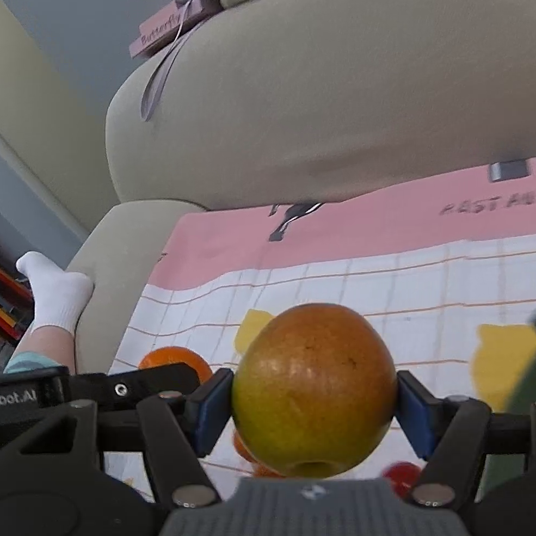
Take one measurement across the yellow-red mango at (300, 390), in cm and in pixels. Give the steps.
True size ≈ 5.0 cm
Edges: (232, 390), (396, 390)
Size in pixels = 396 - 232 = 164 px
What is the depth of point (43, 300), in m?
0.509
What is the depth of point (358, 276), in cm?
37.6
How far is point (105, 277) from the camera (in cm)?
56.7
